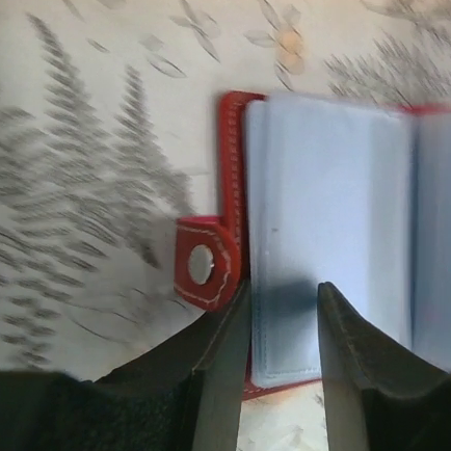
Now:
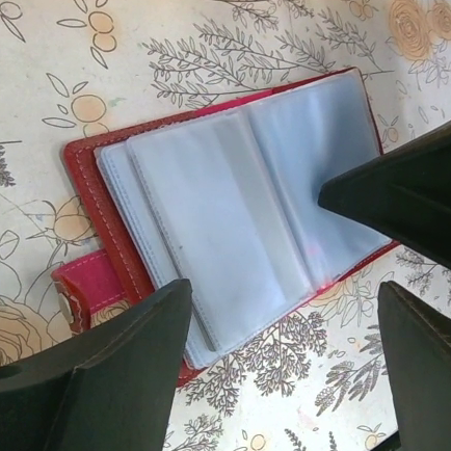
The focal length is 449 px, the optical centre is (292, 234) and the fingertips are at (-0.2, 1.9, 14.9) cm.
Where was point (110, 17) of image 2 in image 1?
[299, 34]
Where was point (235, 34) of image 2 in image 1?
[412, 53]
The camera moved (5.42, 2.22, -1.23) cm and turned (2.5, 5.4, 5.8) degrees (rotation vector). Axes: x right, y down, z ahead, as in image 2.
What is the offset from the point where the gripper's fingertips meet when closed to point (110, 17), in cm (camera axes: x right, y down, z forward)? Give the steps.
Same point in image 1: (299, 34)
Lens distortion: small
Without the rotation = (299, 34) rotated by (-2.5, -5.4, -5.8) degrees = (238, 59)
Shift in x = 238 - 110 = 128 px
Pixels from centre = 238 - 292 = -54 px
Depth = (focal length * move right - pixels from centre * move ahead) / shift = (449 * 5.42 - (-54) * (-1.23)) / 128 = (2433.58 - 66.42) / 128 = 2367.16 / 128 = 18.5 cm
Right of the camera = (x - centre x) * depth / focal length = (110 - 292) * 18.5 / 449 = -7.5 cm
Down from the camera = (y - centre y) * depth / focal length = (17 - 234) * 18.5 / 449 = -8.9 cm
Offset = (right, down, depth) - fingertips = (-7.5, -8.9, 18.5) - (-0.2, 1.9, 14.9) = (-7.3, -10.8, 3.6) cm
Between the fingers? no
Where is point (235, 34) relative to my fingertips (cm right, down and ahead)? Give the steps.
Same point in image 1: (412, 53)
Lens distortion: small
Without the rotation = (412, 53) rotated by (-2.5, -5.4, -5.8) degrees = (349, 70)
Shift in x = 349 - 235 = 114 px
Pixels from centre = 349 - 292 = 57 px
Depth = (focal length * move right - pixels from centre * move ahead) / shift = (449 * 5.42 - 57 * (-1.23)) / 114 = (2433.58 - (-70.11)) / 114 = 2503.69 / 114 = 22.0 cm
Right of the camera = (x - centre x) * depth / focal length = (235 - 292) * 22.0 / 449 = -2.8 cm
Down from the camera = (y - centre y) * depth / focal length = (34 - 234) * 22.0 / 449 = -9.8 cm
Offset = (right, down, depth) - fingertips = (-2.8, -9.8, 22.0) - (-0.2, 1.9, 14.9) = (-2.6, -11.7, 7.1) cm
Between the fingers? no
